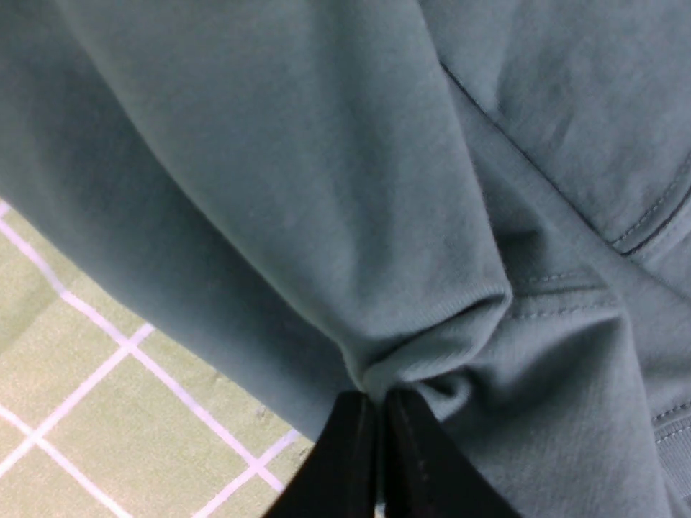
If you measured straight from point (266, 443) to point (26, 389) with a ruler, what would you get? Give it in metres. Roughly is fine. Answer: It comes to 0.08 metres.
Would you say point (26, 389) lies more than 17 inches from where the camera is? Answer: Nope
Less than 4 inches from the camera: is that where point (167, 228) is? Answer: Nope
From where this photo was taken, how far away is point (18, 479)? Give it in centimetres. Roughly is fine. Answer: Roughly 22 centimetres.
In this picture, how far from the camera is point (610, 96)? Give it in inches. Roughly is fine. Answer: Estimated at 7 inches.
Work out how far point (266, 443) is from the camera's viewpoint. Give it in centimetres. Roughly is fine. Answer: I'd say 21 centimetres.
